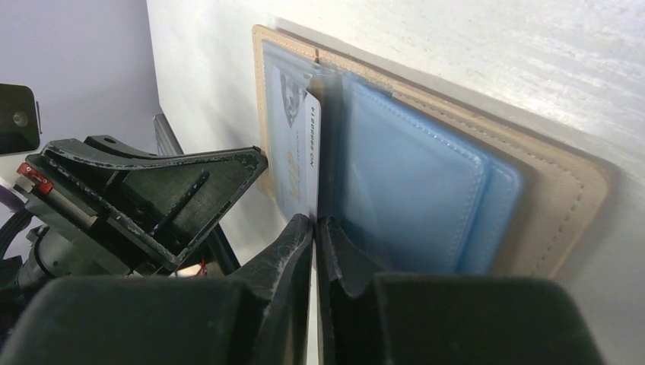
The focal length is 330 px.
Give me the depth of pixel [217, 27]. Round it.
9 in
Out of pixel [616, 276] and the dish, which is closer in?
I can't see the dish here.
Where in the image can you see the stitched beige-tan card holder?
[563, 190]
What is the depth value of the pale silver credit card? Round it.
6 in
